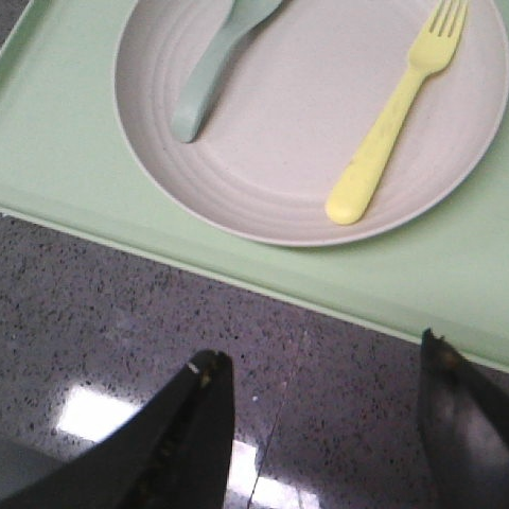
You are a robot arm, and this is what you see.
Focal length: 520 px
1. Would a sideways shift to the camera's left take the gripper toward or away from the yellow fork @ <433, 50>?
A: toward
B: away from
B
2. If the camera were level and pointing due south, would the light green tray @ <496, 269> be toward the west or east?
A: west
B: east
A
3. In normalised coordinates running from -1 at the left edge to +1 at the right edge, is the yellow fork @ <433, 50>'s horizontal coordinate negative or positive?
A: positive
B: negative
A
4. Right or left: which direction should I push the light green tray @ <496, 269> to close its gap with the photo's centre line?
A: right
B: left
B
